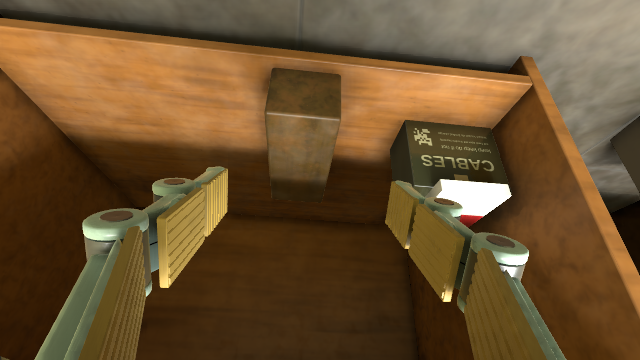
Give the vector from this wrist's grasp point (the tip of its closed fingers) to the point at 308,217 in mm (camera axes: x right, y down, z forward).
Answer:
(-22, 76, 551)

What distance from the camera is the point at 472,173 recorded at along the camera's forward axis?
398 mm

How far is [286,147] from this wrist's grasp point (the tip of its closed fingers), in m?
0.191

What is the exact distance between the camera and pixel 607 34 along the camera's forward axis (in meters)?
0.374

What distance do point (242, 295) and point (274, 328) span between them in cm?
9.7

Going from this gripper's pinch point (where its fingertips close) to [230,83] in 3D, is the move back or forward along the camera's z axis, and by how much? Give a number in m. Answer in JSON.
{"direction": "forward", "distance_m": 0.191}

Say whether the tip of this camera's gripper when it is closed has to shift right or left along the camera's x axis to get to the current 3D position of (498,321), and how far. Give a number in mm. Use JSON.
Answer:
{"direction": "right", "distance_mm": 59}

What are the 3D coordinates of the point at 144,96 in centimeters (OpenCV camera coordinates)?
(-24.0, -11.4, 41.5)

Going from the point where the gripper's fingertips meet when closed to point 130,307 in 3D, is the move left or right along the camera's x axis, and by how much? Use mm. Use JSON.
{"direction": "left", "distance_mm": 48}

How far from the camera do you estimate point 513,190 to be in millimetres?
394

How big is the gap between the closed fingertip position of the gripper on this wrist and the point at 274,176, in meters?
0.249

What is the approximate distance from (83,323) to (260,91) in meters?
0.367

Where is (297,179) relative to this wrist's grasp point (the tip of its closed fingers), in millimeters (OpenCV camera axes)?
(-26, -17, 246)

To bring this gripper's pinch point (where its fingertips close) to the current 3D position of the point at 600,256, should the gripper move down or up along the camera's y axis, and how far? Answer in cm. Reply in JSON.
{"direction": "down", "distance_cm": 5.3}

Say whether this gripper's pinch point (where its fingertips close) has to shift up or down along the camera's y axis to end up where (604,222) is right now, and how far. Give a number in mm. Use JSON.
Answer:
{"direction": "down", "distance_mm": 23}

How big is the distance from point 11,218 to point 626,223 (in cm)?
123.2

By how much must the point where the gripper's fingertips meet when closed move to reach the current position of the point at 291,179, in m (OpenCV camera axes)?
(-0.035, -0.017, 0.246)

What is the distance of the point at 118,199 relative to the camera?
2.160 feet

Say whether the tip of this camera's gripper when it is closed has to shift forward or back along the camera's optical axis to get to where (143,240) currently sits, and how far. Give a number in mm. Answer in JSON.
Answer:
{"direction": "back", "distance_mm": 83}

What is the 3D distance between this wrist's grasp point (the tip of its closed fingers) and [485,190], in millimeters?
259
